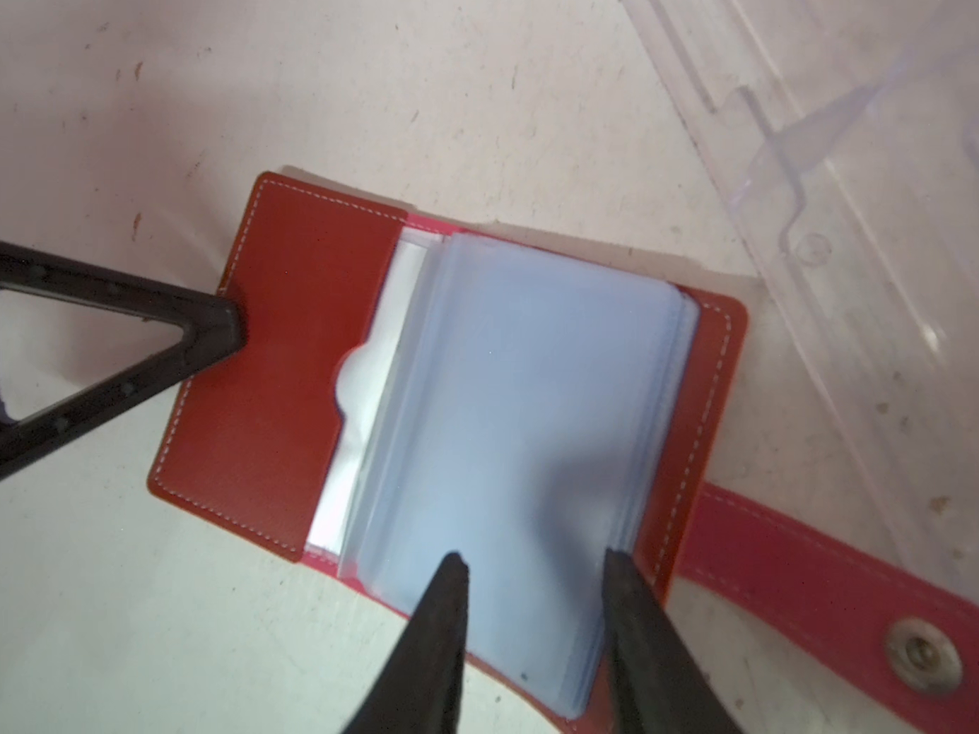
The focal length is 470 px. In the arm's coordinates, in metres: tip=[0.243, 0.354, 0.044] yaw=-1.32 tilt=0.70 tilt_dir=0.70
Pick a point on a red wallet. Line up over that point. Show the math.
Red wallet: at (242, 461)
Going straight down, the gripper lands at: (551, 547)
Offset right in the image: about -0.102 m
Offset up in the image: about 0.014 m
Image right, in the arm's axes = (cos(yaw), sin(yaw)) = (cos(-1.32), sin(-1.32)) = (0.248, -0.969)
Image up, in the arm's axes = (-sin(yaw), cos(yaw)) = (0.969, 0.248)
Move = offset right * image right + offset up * image up = -0.102 * (0.248, -0.969) + 0.014 * (0.969, 0.248) = (-0.012, 0.102) m
Target = tip + move = (0.243, 0.354) + (-0.012, 0.102) = (0.231, 0.456) m
Length of the move = sqrt((-0.012)^2 + 0.102^2) = 0.103 m
Lined up to begin with (within 0.02 m)? 0.103 >= 0.02, so no
